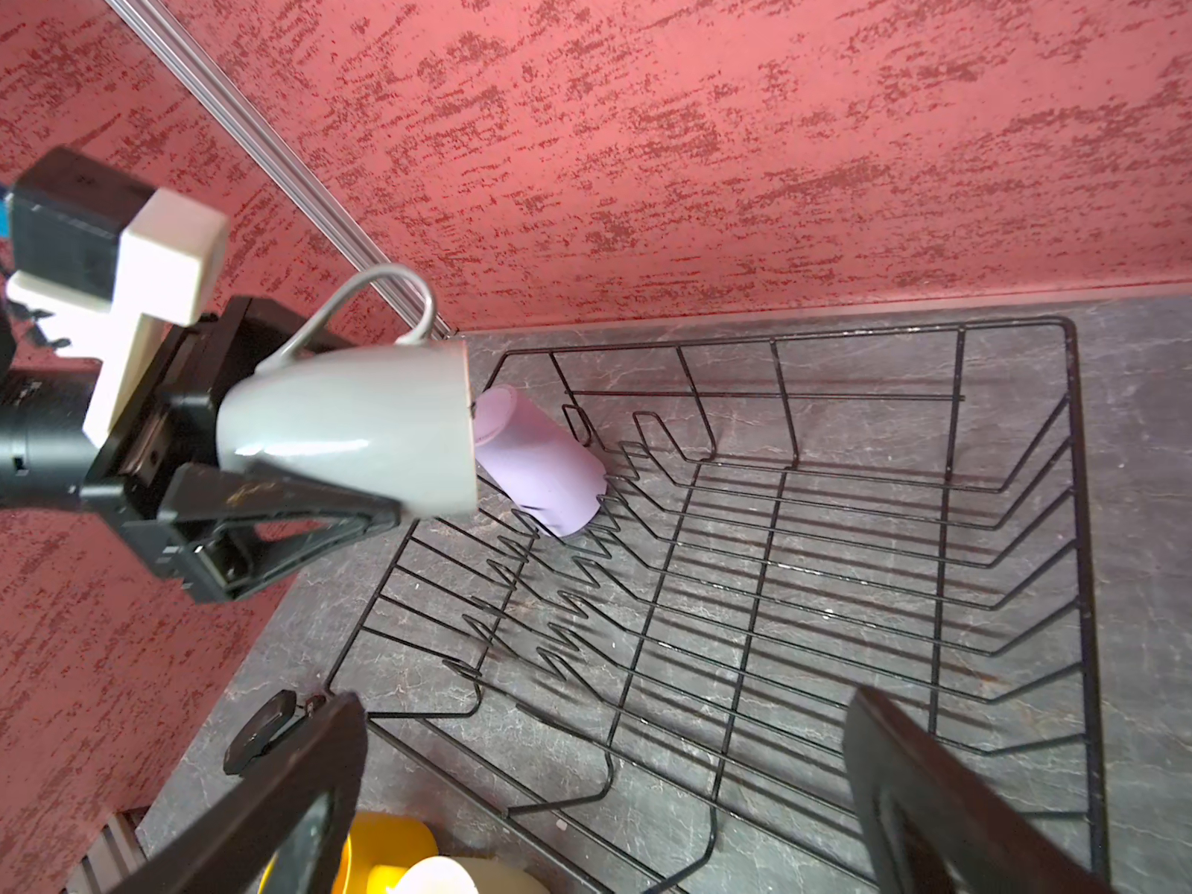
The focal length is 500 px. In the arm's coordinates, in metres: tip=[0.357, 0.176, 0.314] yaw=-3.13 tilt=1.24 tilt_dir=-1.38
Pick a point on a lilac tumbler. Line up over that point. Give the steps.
Lilac tumbler: at (544, 470)
Going straight down, the gripper lands at: (834, 858)
Offset right in the picture ≈ -0.151 m
Offset up in the picture ≈ 0.242 m
Picture right, in the arm's axes = (cos(yaw), sin(yaw)) = (cos(-3.13), sin(-3.13)) = (-1.000, -0.012)
Picture up, in the arm's axes = (-sin(yaw), cos(yaw)) = (0.012, -1.000)
Move = offset right × picture right + offset up × picture up = -0.151 × (-1.000, -0.012) + 0.242 × (0.012, -1.000) = (0.154, -0.240) m
Goal = tip + move = (0.357, 0.176) + (0.154, -0.240) = (0.511, -0.064) m
Length of the move = √(0.154² + (-0.240)²) = 0.285 m
Lined up to begin with (within 0.02 m)? 0.285 ≥ 0.02, so no
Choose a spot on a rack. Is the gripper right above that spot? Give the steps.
Rack: at (837, 532)
Going straight down, the gripper lands at: (834, 858)
Offset right in the picture ≈ 0.057 m
Offset up in the picture ≈ 0.185 m
Picture right, in the arm's axes = (cos(yaw), sin(yaw)) = (cos(-3.13), sin(-3.13)) = (-1.000, -0.012)
Picture up, in the arm's axes = (-sin(yaw), cos(yaw)) = (0.012, -1.000)
Move = offset right × picture right + offset up × picture up = 0.057 × (-1.000, -0.012) + 0.185 × (0.012, -1.000) = (-0.055, -0.186) m
Goal = tip + move = (0.357, 0.176) + (-0.055, -0.186) = (0.302, -0.010) m
Length of the move = √((-0.055)² + (-0.186)²) = 0.194 m
Lined up (within 0.02 m)? 0.194 ≥ 0.02, so no
